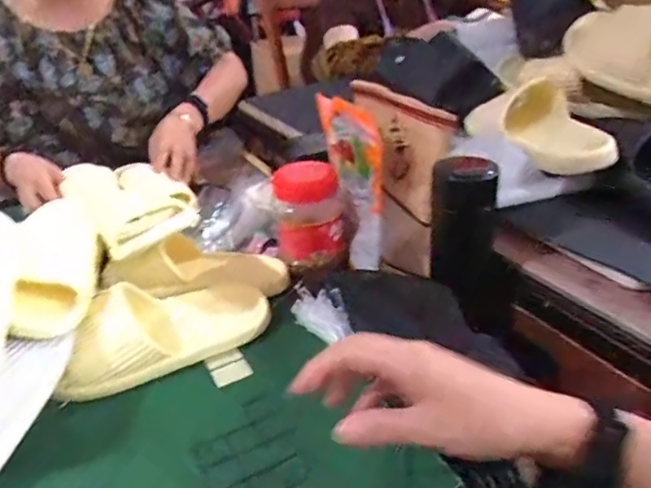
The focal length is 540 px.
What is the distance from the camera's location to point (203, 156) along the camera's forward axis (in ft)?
3.79

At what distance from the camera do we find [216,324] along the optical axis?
607mm

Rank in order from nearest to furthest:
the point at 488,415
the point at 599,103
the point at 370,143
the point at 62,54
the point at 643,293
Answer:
the point at 488,415 < the point at 643,293 < the point at 370,143 < the point at 599,103 < the point at 62,54

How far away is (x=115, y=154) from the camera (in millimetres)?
1102

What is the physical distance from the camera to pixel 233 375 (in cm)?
56.7

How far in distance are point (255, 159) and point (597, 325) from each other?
2.432ft

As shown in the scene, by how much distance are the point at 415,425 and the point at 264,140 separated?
79.1cm

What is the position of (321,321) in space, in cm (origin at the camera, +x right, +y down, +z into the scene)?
(-0.4, 8.5, 58.8)

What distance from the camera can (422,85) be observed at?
3.052 ft

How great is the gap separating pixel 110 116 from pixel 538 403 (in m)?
0.99

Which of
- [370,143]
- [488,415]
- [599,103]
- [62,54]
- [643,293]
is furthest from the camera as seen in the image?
[62,54]

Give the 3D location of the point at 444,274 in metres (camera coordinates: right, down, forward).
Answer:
(0.133, 0.034, 0.602)

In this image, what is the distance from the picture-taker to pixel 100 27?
1025 mm

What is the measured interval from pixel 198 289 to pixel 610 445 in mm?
464

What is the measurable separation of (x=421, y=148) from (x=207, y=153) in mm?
682

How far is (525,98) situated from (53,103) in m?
0.85

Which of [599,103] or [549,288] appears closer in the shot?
[549,288]

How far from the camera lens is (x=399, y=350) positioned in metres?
0.35

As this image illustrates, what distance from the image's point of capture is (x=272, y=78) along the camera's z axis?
201.5cm

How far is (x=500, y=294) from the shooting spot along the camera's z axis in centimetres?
56.1

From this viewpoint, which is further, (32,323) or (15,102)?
(15,102)

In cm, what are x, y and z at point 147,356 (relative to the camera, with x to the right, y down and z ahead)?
(-18.3, 11.6, 55.5)

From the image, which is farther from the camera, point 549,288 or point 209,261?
point 209,261
